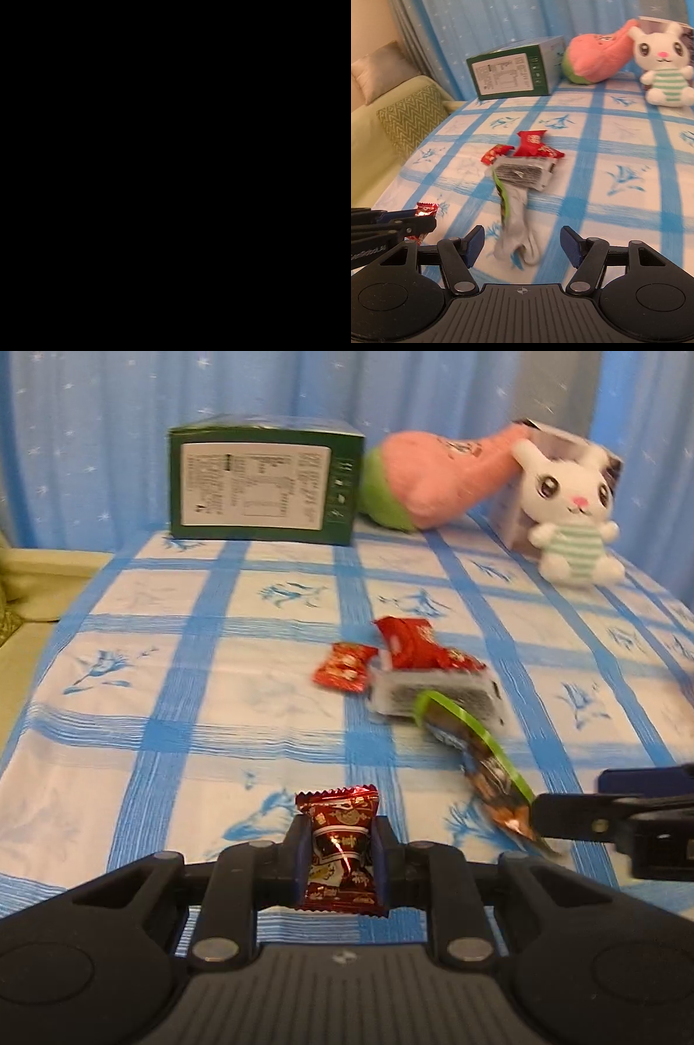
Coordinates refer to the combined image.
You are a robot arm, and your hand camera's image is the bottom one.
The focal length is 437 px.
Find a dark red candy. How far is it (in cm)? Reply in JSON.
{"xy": [341, 853], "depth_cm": 14.6}
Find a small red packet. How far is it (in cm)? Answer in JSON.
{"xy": [347, 666], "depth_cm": 28.2}
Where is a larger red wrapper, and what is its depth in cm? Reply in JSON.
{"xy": [414, 643], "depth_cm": 29.7}
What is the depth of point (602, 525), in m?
0.428
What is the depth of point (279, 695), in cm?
27.4
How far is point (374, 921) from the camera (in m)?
0.177
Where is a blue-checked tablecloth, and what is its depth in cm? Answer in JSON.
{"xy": [181, 713], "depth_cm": 25.1}
